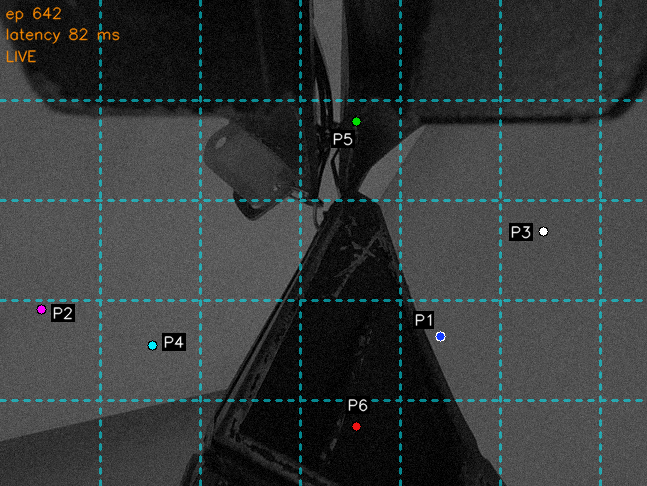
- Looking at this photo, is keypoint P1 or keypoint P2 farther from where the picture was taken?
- Keypoint P1
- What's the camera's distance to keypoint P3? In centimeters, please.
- ~63.4cm
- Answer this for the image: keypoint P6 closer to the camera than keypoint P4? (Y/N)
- Y
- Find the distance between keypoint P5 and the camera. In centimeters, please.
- ~7.8cm
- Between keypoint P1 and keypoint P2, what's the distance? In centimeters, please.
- ~60.3cm
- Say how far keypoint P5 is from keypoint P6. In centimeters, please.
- ~7.3cm
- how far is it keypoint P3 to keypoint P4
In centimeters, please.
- ~63.8cm
